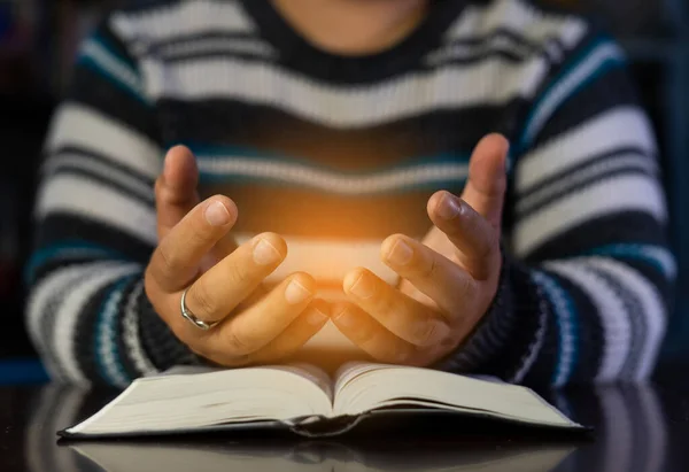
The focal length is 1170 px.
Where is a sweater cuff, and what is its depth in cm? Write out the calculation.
Pixel: (500, 329)
Opposite edges: (474, 373), (528, 272)
Apparent size = sqrt((528 - 474)^2 + (373 - 272)^2) = 115 px
True size ≈ 6.8 cm
Depth = focal length * true size / apparent size = 1170 * 6.8 / 115 = 69.2 cm
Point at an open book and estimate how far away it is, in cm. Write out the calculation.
Pixel: (308, 400)
Opposite edges: (60, 432), (574, 423)
Apparent size = sqrt((574 - 60)^2 + (432 - 423)^2) = 514 px
True size ≈ 25.0 cm
Depth = focal length * true size / apparent size = 1170 * 25.0 / 514 = 56.9 cm
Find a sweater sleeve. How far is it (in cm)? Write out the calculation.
Pixel: (99, 226)
Opposite edges: (95, 381), (106, 23)
Apparent size = sqrt((106 - 95)^2 + (381 - 23)^2) = 358 px
True size ≈ 28.0 cm
Depth = focal length * true size / apparent size = 1170 * 28.0 / 358 = 91.5 cm
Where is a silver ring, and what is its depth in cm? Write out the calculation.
Pixel: (192, 315)
Opposite edges: (180, 301), (207, 330)
Apparent size = sqrt((207 - 180)^2 + (330 - 301)^2) = 40 px
True size ≈ 2.2 cm
Depth = focal length * true size / apparent size = 1170 * 2.2 / 40 = 64.3 cm
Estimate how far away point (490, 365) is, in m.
0.690
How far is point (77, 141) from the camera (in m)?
0.953
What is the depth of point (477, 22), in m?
1.024
